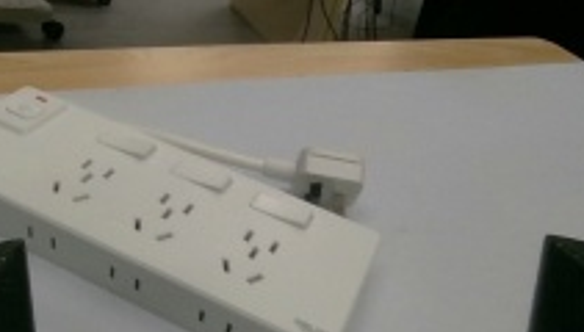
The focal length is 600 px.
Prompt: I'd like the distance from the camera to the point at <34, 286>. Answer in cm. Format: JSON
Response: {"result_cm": 24.8}

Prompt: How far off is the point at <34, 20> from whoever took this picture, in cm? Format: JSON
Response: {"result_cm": 175.4}

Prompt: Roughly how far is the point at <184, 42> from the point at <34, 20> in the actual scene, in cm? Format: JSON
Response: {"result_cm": 47.2}

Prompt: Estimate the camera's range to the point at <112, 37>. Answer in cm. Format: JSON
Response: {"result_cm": 191.2}

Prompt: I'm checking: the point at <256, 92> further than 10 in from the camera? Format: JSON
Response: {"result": true}

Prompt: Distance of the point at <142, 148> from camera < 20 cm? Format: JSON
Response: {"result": false}

